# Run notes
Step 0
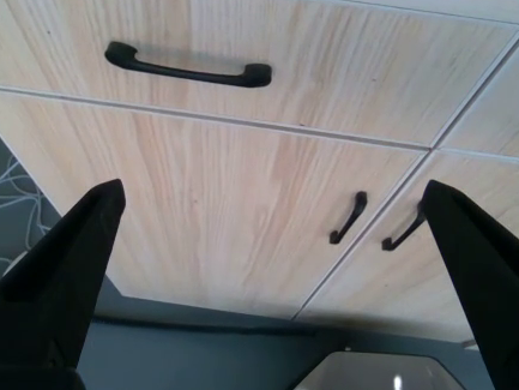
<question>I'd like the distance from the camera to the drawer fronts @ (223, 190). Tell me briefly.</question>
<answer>Around 48cm.</answer>
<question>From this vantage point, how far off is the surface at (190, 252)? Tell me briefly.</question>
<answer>67cm from the camera.</answer>
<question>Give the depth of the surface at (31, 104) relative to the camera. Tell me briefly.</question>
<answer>Roughly 38cm from the viewpoint.</answer>
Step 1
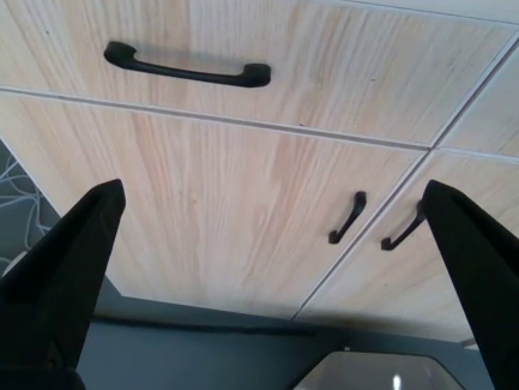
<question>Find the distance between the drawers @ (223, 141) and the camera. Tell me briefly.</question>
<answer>The camera is 40cm from the drawers @ (223, 141).</answer>
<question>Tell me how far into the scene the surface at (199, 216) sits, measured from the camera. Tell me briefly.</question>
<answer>Somewhere near 55cm.</answer>
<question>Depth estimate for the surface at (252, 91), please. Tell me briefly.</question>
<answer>33cm or so.</answer>
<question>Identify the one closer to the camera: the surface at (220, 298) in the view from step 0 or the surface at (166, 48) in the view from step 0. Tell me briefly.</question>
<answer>That would be the surface at (166, 48) in the view from step 0.</answer>
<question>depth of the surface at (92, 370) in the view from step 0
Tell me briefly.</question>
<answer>Looks like 95cm.</answer>
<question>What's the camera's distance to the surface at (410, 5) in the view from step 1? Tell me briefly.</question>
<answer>Its depth is about 25cm.</answer>
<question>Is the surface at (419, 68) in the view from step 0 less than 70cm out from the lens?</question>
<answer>Yes.</answer>
